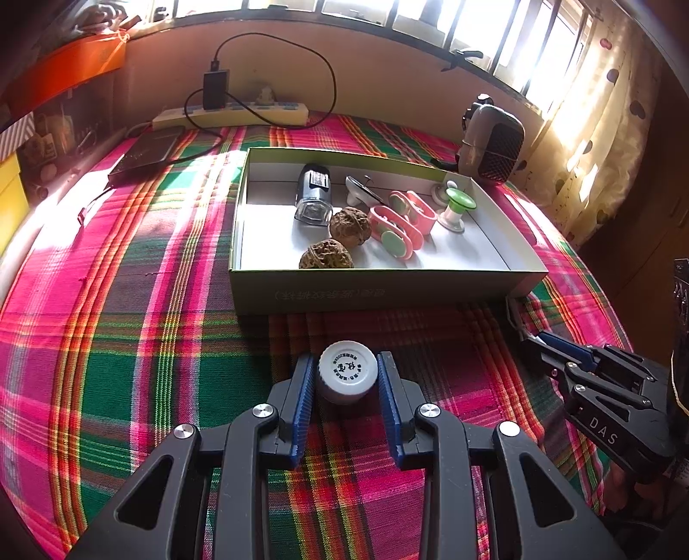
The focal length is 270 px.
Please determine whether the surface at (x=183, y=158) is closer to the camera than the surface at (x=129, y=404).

No

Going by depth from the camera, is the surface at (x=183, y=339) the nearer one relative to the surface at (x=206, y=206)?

Yes

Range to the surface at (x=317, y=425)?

Estimated at 11.1 centimetres.

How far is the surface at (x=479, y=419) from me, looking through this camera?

About 12.7 centimetres from the camera.

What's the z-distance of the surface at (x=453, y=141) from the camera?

54.2 centimetres or so.

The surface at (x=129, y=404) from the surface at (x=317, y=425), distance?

They're about 9.6 centimetres apart.

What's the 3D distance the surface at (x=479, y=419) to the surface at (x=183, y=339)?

~17.0 centimetres

